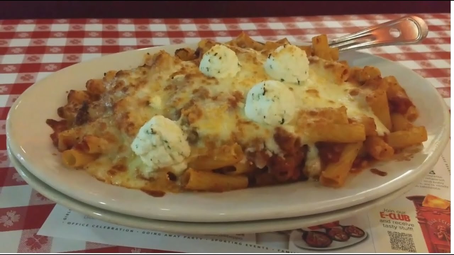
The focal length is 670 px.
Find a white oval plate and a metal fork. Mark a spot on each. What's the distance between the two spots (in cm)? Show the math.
White oval plate: at (225, 203), depth ≈ 44.6 cm
Metal fork: at (385, 35), depth ≈ 67.6 cm
Offset across the image ≈ 21.4 cm
Depth offset = 67.6 − 44.6 = 23.0 cm
Straight-line distance = √(offset across the image² + depth offset²) = √(21.4² + 23.0²) = 31.4 cm
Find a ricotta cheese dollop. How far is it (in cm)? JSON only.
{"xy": [161, 145], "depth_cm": 46.0}
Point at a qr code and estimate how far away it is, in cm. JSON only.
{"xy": [402, 241], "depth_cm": 47.2}
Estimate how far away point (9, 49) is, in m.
0.785
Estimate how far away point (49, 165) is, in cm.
47.4
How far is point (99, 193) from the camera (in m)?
0.448
